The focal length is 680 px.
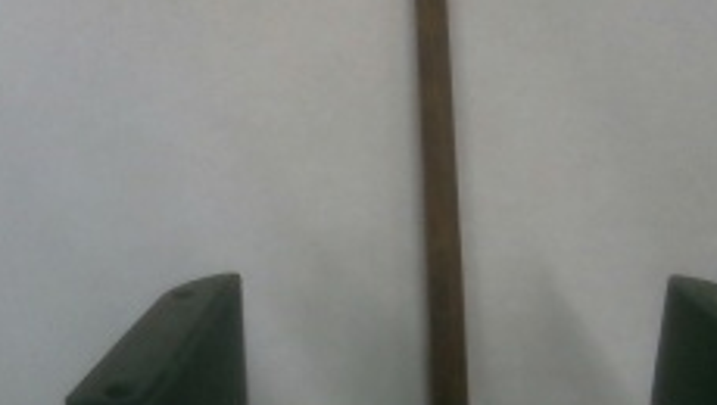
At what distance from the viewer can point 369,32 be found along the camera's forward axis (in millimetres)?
135

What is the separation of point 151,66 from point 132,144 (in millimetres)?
16

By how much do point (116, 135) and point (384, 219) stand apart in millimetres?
54

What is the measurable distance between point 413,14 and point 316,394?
7.6cm

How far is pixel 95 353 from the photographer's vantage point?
0.128 m

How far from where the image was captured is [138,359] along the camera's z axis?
7.4 centimetres

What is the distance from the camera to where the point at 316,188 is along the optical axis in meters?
0.131

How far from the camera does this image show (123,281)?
0.130 m

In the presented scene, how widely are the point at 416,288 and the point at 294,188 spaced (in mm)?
30

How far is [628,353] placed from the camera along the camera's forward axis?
124mm

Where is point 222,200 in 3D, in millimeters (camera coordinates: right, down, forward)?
(-26, 0, 132)

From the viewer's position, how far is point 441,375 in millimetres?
125

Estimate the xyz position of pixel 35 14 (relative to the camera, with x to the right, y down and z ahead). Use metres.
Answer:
(-0.063, -0.036, 0.139)

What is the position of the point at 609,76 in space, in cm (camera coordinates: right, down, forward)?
(4.9, -2.4, 13.2)

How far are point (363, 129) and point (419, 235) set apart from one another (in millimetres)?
23

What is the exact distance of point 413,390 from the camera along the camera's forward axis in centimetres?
12.5

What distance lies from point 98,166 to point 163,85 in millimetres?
20

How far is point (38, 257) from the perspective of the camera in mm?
132
